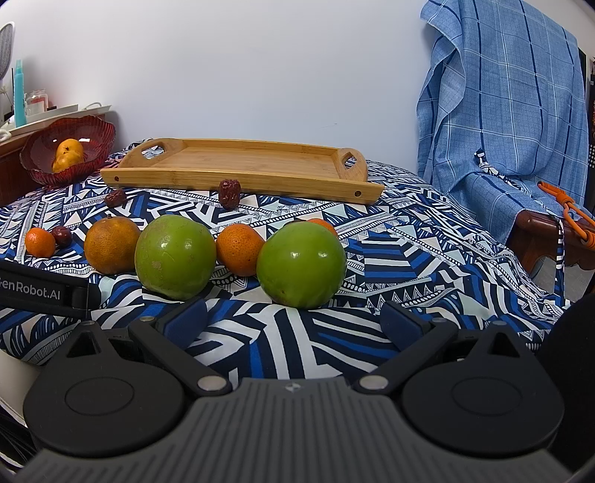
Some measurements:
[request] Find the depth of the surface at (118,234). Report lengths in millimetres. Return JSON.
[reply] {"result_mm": 176}
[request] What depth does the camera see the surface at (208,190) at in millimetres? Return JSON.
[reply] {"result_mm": 330}
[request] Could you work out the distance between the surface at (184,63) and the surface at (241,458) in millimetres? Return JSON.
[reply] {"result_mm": 857}
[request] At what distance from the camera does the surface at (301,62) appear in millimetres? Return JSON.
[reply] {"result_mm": 637}
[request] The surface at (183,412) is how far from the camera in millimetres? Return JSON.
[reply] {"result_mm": 47}
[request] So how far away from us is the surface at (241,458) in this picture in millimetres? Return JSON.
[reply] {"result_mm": 36}
